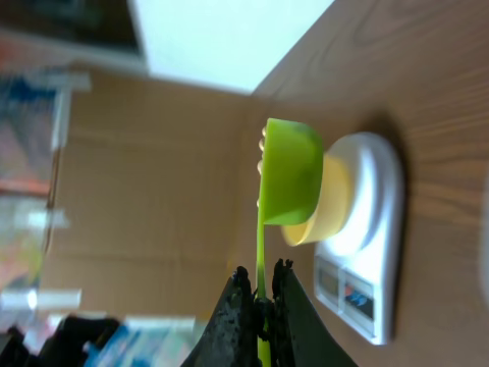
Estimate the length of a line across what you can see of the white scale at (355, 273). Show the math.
Physical size ≈ 21.8 cm
Edges: (350, 325), (367, 132)
Size in the image = sqrt((367 - 350)^2 + (325 - 132)^2) = 194 px
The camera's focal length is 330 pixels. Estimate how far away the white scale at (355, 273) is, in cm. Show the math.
Distance = focal length * physical size / size in the image = 330 * 21.8 / 194 = 37.1 cm
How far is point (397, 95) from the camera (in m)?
0.37
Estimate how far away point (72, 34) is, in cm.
100.3
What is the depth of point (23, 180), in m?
1.02
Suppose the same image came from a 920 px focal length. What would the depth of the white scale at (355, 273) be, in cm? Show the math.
Distance = focal length * physical size / size in the image = 920 * 21.8 / 194 = 103.4 cm
